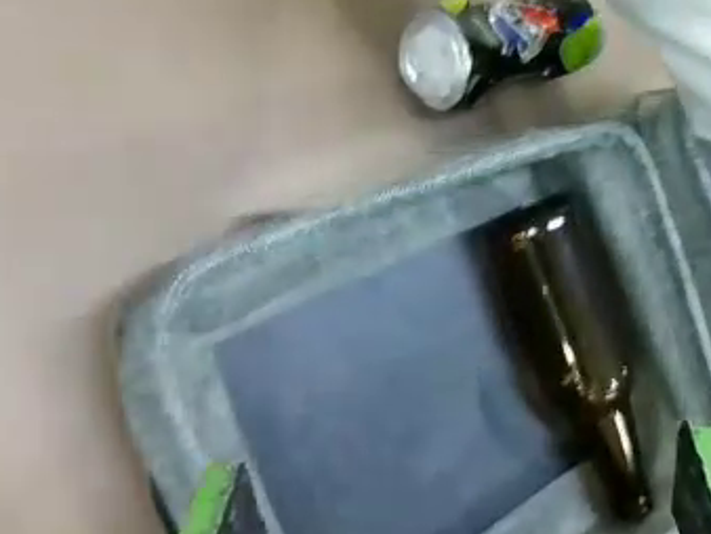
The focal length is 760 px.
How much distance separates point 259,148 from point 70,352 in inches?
5.44

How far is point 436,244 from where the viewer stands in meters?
0.413

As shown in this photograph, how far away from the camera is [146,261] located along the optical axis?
34.7 centimetres

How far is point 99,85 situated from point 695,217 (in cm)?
33.5

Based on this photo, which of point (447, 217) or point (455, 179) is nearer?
point (455, 179)

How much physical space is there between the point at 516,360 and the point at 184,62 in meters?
0.244

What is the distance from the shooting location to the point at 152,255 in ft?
1.145

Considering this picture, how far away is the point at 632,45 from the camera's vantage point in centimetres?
53.3

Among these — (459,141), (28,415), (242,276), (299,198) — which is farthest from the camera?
(459,141)

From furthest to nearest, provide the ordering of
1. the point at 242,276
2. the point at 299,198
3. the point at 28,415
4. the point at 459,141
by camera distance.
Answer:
the point at 459,141 > the point at 299,198 > the point at 242,276 > the point at 28,415

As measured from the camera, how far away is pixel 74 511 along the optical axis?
1.025 feet

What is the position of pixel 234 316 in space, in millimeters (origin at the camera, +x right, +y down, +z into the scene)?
(-56, 23, 349)

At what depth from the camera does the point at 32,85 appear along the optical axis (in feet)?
1.091

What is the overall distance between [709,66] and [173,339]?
261 millimetres

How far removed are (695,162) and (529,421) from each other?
7.00 inches

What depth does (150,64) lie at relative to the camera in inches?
14.22

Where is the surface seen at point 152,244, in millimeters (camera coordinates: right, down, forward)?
(-95, -10, 350)

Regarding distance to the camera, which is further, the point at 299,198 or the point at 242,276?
the point at 299,198

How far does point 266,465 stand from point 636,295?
229mm

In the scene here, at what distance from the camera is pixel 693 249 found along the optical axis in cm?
42.4

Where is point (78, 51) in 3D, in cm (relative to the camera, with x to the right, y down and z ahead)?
(-13.6, -10.4, 34.5)

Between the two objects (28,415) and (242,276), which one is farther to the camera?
(242,276)

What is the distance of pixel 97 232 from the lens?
33.8 cm
